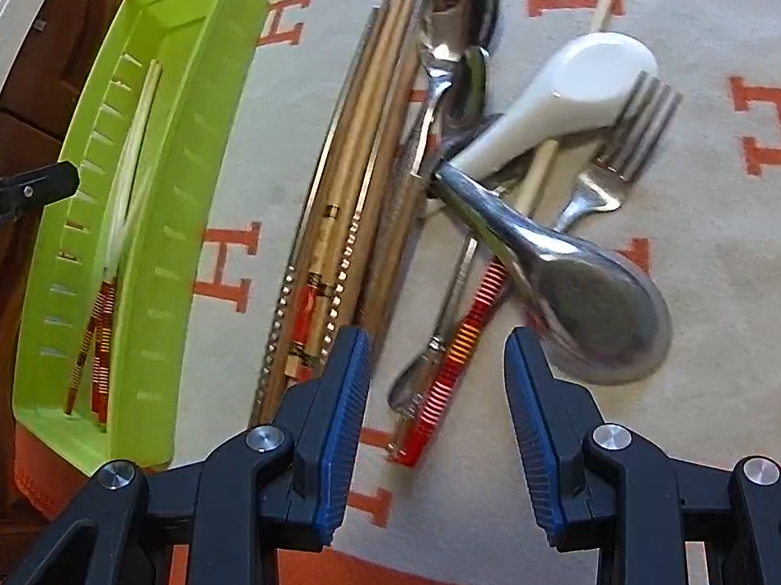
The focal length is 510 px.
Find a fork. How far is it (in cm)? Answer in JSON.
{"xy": [602, 184], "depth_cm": 18.6}
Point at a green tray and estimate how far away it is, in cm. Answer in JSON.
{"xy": [227, 6], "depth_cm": 24.6}
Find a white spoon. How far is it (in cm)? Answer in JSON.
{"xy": [579, 87], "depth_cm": 18.3}
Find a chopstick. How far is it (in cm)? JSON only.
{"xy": [410, 437], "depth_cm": 17.3}
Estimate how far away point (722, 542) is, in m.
0.061
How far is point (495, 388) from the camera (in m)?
0.178
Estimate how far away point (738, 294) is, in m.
0.158
